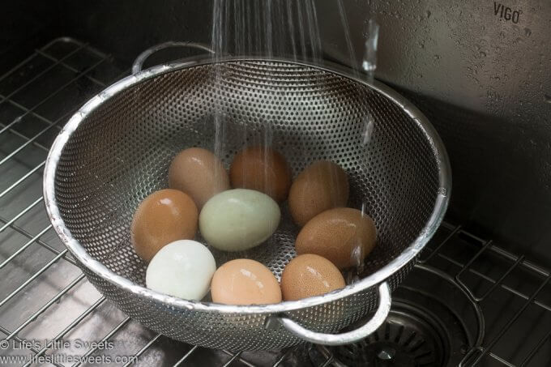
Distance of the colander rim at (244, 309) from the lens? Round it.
Approximately 73 cm.
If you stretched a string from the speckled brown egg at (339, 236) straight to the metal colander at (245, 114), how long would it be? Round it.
14 cm or so.
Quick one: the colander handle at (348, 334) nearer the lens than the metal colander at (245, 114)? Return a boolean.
True
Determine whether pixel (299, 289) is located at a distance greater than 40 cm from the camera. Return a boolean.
True
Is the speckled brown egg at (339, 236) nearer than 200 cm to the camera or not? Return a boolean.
True
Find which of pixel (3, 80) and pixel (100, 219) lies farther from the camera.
It's pixel (3, 80).
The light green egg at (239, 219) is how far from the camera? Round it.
About 84 cm from the camera.
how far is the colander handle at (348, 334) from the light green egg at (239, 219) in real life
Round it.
My estimate is 15 cm.
